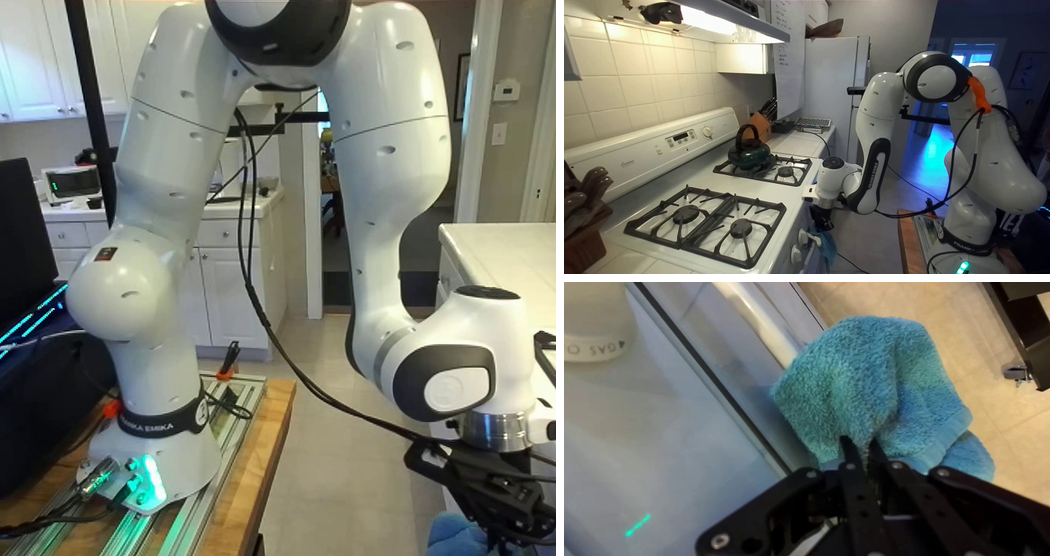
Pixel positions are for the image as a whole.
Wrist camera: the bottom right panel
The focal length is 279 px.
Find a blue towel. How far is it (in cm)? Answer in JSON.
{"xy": [867, 381], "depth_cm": 15.7}
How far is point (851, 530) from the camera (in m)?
0.080
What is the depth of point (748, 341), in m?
0.244
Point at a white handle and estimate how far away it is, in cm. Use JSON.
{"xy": [756, 320], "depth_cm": 16.8}
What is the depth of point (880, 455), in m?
0.141
